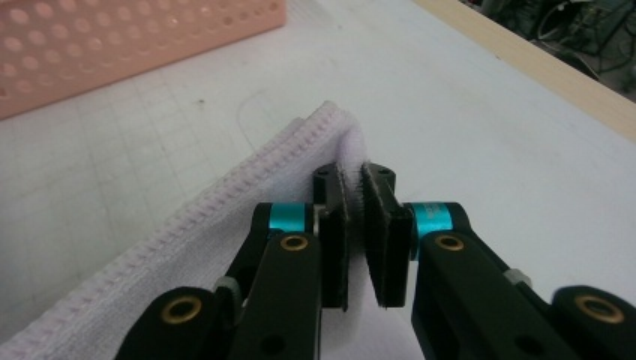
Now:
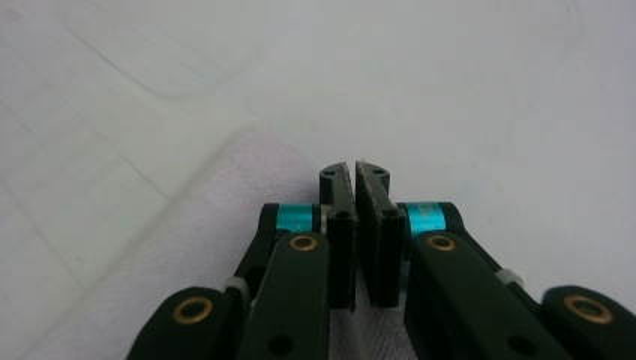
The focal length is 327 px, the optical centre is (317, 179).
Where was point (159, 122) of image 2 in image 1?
hidden
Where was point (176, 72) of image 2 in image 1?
hidden
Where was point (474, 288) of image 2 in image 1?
on the gripper
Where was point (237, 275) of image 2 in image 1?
on the gripper
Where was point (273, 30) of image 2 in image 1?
hidden
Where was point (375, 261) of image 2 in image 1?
on the gripper
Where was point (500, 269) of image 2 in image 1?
on the gripper
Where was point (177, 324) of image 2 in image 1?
on the gripper
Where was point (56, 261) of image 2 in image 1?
out of view
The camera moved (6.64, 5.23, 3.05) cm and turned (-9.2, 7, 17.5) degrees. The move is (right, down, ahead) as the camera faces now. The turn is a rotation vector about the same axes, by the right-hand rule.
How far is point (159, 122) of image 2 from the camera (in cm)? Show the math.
Match in image 1: hidden, so can't triangulate
Depth ≈ 15.9 cm
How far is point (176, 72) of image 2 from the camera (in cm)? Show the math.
Match in image 1: hidden, so can't triangulate
Depth ≈ 17.2 cm
